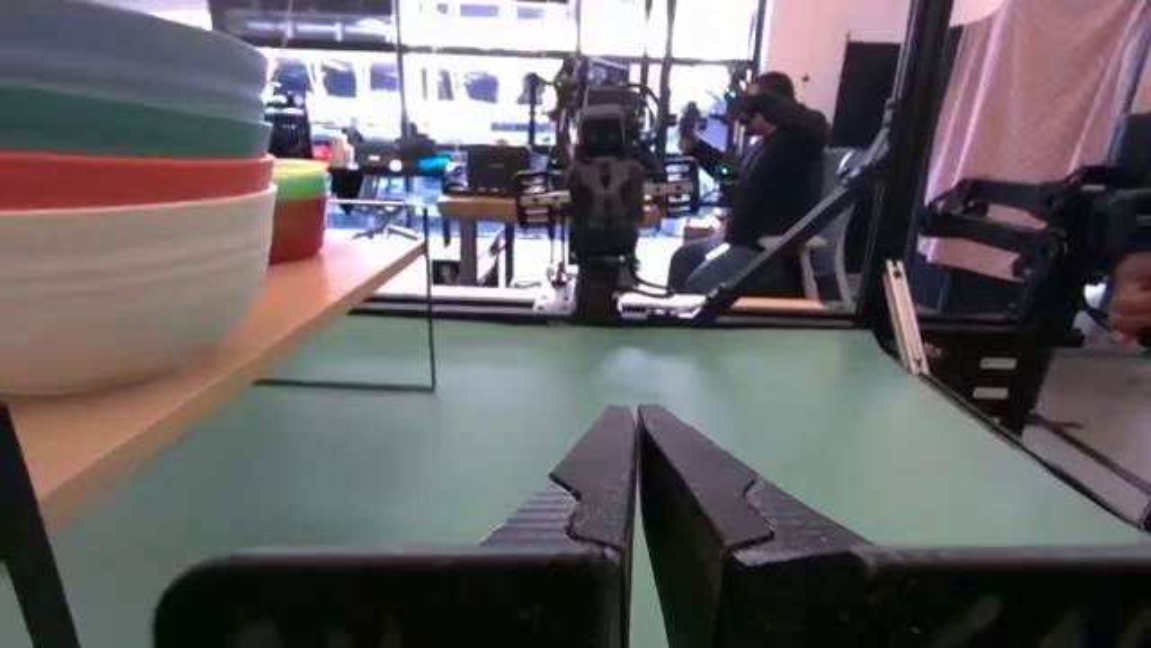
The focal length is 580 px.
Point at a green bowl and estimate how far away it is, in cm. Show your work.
Pixel: (54, 123)
Endpoints: (133, 155), (135, 105)
Size in pixels = sqrt((135 - 133)^2 + (155 - 105)^2) = 50 px
Actual size ≈ 1.5 cm
Distance = focal length * actual size / size in pixels = 580 * 1.5 / 50 = 17.4 cm
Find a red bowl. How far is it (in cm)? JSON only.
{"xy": [301, 215], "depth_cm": 43.5}
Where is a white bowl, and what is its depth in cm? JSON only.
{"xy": [130, 279], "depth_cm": 19.3}
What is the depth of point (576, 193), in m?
0.579
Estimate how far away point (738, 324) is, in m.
0.789
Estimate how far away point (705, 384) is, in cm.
61.4
